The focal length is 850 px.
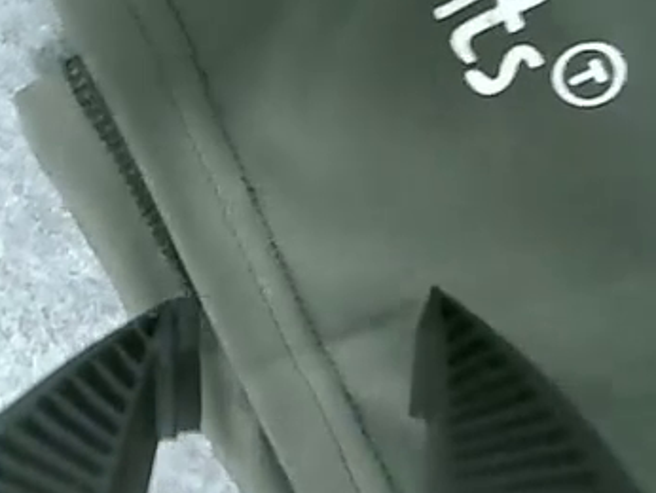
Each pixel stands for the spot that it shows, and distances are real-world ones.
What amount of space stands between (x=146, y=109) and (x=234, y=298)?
0.134ft

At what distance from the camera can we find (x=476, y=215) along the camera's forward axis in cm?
16.5

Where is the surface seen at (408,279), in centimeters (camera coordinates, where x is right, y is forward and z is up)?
(1.5, 16.9, -0.6)

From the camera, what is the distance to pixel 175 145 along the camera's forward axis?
0.517ft

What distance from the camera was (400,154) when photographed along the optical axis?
161 mm

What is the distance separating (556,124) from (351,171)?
0.04 metres

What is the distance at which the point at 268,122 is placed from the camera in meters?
0.16

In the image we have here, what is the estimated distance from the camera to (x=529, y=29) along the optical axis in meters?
0.16

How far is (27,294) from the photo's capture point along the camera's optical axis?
0.585 feet

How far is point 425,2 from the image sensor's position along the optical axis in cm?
15.2

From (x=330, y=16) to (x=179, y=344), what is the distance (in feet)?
0.22

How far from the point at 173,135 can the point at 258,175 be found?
0.71 inches

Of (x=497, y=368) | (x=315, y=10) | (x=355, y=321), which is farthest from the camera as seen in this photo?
(x=355, y=321)

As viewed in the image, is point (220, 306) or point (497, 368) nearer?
point (497, 368)

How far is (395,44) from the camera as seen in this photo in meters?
0.15

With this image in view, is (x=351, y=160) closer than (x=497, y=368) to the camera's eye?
No

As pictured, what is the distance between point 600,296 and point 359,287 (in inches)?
1.79

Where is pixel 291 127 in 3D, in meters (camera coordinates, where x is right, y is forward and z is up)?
(-0.007, 0.159, 0.022)

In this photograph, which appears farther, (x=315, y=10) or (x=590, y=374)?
(x=590, y=374)

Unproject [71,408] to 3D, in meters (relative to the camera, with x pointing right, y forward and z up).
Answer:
(-0.031, 0.104, -0.020)

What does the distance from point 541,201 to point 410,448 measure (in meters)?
0.05

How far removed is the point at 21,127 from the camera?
0.543ft

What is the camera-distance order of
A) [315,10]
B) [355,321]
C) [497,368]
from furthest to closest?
[355,321]
[315,10]
[497,368]
